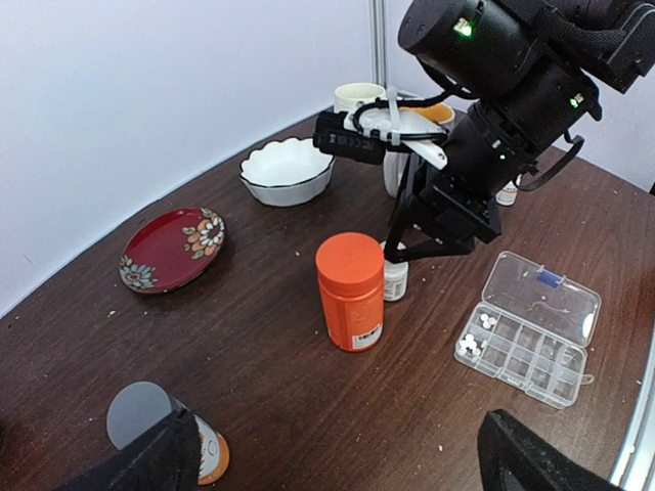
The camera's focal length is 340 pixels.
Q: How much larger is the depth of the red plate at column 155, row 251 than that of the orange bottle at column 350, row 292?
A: 7.2 inches
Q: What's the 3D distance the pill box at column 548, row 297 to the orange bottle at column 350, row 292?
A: 9.5 inches
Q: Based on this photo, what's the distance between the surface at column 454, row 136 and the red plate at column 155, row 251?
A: 15.8 inches
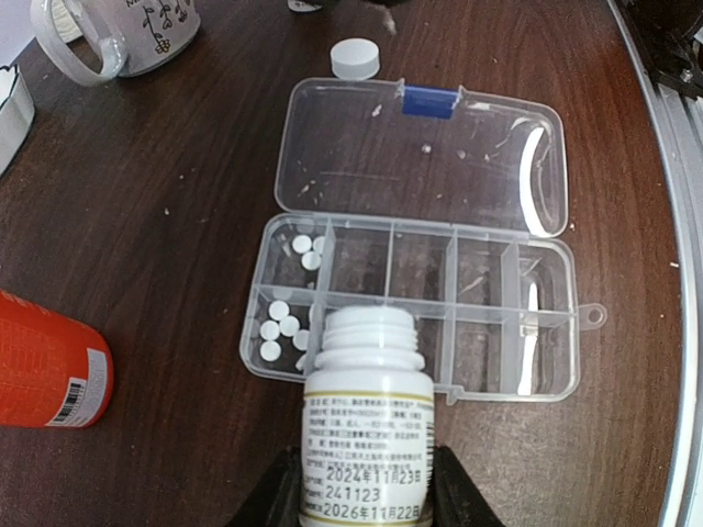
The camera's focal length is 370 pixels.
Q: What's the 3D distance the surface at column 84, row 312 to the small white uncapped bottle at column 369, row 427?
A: 6.7 inches
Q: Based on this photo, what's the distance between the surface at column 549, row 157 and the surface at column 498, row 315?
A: 3.8 inches
